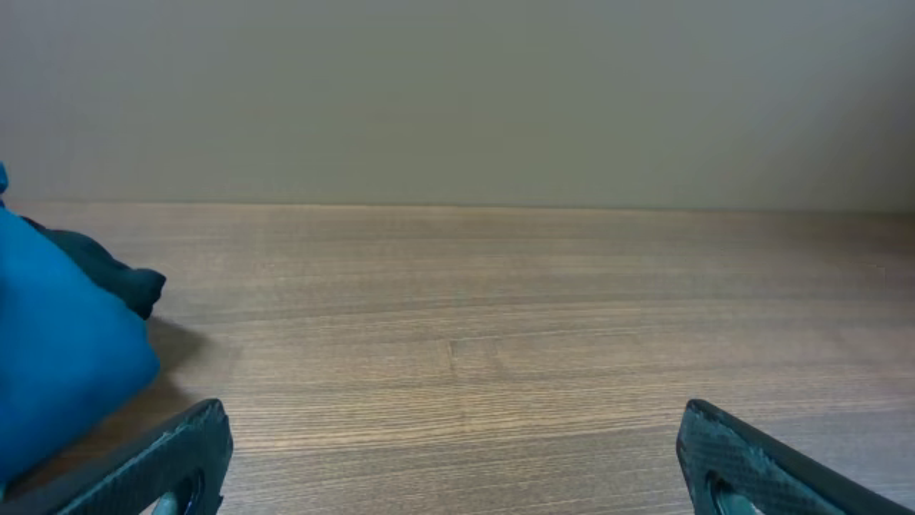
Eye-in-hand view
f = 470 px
Can you tell me the distance from the gripper's fingers to the cloth near column 77, row 356? A rough figure will do. -> 23 cm
